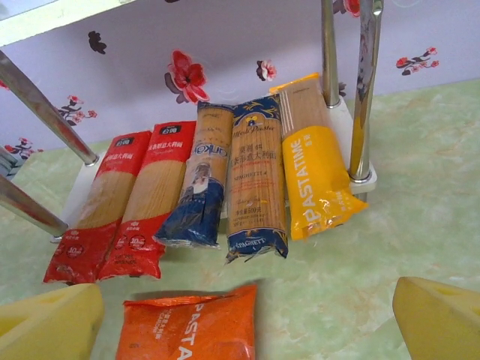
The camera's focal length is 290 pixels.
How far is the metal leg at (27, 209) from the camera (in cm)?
39.1
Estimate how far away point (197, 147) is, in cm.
45.3
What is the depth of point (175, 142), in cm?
48.5
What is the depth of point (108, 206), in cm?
43.4
